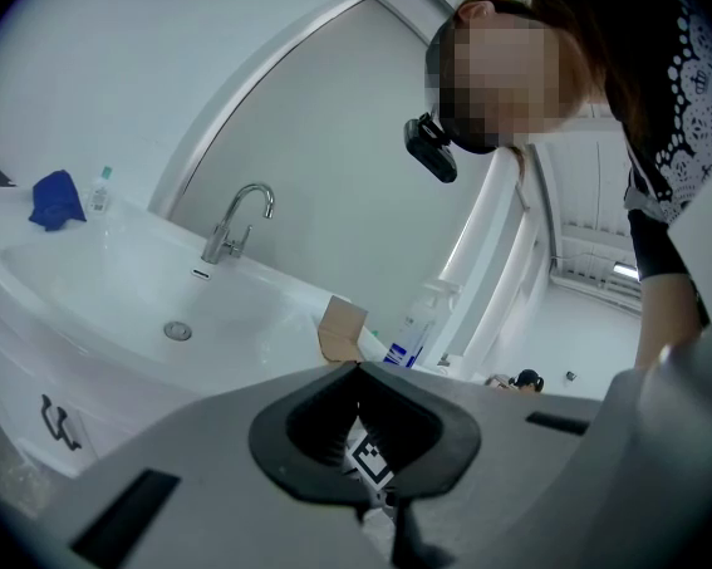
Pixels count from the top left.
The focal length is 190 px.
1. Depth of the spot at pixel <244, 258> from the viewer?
I'd estimate 54.8 centimeters.
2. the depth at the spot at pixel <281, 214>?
About 72.3 centimeters.
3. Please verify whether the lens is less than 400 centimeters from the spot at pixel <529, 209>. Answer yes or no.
yes
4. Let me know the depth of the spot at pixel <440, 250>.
I'd say 125.5 centimeters.
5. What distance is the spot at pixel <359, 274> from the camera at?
Roughly 100.6 centimeters from the viewpoint.
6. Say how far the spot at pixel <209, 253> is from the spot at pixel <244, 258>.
Around 11.4 centimeters, point to point.
